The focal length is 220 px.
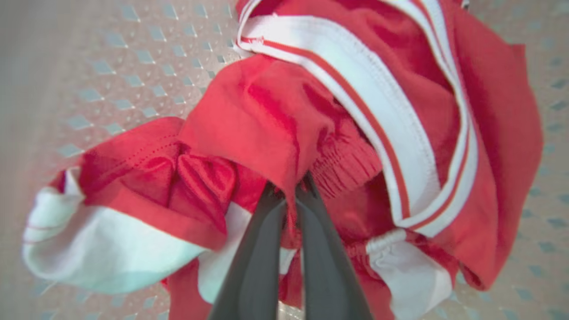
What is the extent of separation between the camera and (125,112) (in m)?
0.182

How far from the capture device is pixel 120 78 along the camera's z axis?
14.9 cm

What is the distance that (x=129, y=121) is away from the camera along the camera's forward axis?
0.635 ft
